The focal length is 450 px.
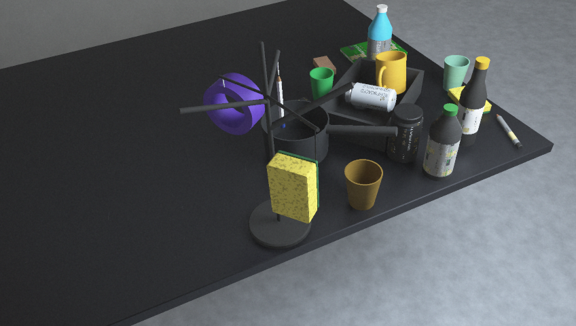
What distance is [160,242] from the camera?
3.204ft

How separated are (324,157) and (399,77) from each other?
0.319 meters

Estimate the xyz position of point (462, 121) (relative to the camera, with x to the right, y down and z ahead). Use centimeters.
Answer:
(42.9, -10.1, 110.9)

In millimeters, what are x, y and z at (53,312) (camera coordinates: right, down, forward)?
(-450, 286, 866)

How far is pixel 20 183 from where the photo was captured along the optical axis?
1145 millimetres

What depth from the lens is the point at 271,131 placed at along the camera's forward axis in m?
0.818

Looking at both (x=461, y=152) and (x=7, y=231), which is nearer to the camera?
(x=7, y=231)

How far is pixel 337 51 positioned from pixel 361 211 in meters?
0.734

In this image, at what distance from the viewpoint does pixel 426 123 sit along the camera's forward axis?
1233mm

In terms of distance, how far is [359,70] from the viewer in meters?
1.382

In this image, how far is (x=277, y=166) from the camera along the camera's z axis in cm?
65.7

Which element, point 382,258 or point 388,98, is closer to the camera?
point 388,98

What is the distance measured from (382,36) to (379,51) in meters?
0.050

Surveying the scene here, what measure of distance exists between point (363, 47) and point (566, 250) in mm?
1284

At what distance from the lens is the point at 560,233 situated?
2.015 m

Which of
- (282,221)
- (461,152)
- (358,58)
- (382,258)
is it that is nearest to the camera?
(282,221)

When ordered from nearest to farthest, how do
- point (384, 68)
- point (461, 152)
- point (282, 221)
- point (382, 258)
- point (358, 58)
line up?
1. point (282, 221)
2. point (461, 152)
3. point (384, 68)
4. point (358, 58)
5. point (382, 258)

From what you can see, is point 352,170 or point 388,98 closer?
point 352,170

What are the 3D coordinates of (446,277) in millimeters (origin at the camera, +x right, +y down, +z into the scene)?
(661, 477, 1882)

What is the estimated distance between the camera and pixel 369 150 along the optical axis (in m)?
1.162

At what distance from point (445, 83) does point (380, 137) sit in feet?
1.148

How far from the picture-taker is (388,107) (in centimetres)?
118.8

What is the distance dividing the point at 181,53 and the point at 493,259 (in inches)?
60.19
